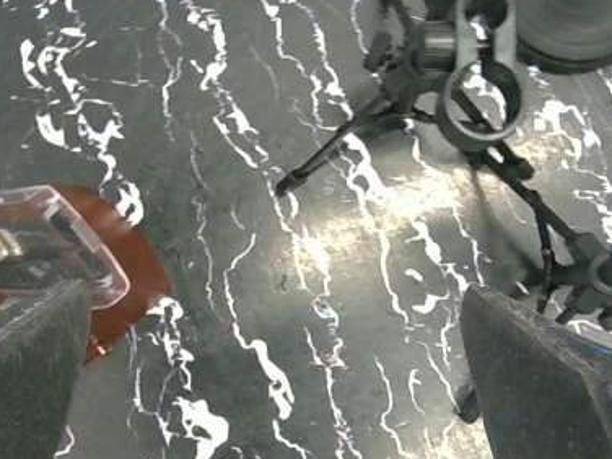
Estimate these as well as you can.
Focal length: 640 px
[request] Give me the range from the camera to point 533,34. (in centimetres) Reply in plain English.
[reply] The camera is 41.5 cm from point 533,34.
[request] Answer this for the image: point 518,438 closer to the camera than point 490,196?
[reply] Yes.
[request] Distance, point 142,49 to point 98,135 (centimetres)? Reply in plain English.
[reply] I get 6.6 cm.
[request] Estimate how far from the lens point 46,8 is. (in centimetres) Reply in plain English.
[reply] 43.0 cm.
[request] Tell me how far it is between point 518,438 and point 432,137. (in centimetres) Reply in plain English.
[reply] Roughly 32.4 cm.
[request] Point 432,137 — depth (centimetres)? Reply in plain English.
[reply] The depth is 42.3 cm.
